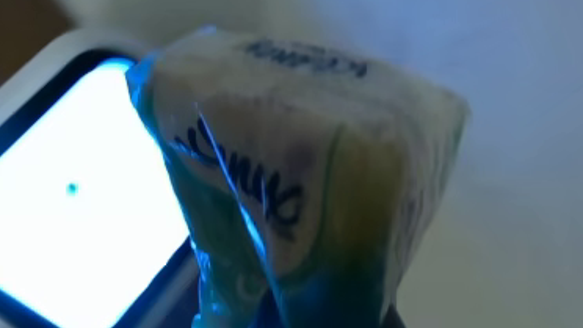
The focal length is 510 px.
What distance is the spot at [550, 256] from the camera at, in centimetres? 23.0 centimetres
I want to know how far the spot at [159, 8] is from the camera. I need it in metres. 0.234 metres
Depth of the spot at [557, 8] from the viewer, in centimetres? 16.4 centimetres
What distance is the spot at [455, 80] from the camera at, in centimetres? 19.6 centimetres
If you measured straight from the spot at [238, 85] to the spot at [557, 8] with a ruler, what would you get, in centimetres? 13.2 centimetres
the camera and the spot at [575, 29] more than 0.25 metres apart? no
